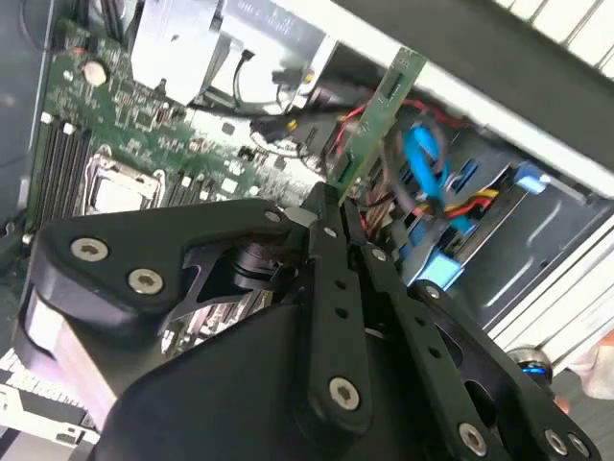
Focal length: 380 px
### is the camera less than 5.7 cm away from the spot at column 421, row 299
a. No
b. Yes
a

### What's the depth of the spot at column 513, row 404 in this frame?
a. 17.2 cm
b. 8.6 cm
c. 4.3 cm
b

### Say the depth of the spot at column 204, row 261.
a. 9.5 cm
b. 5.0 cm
a

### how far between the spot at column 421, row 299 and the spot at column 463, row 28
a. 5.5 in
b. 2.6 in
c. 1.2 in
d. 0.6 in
a

